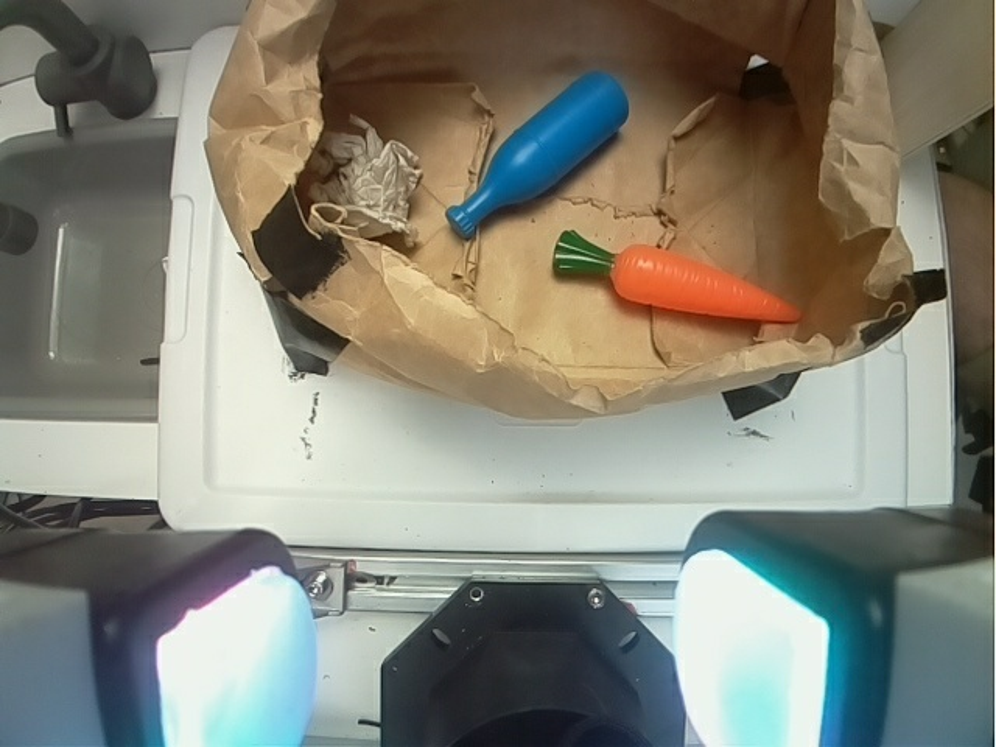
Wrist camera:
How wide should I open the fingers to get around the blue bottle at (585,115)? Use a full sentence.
The width across the blue bottle at (585,115) works out to 0.033m.
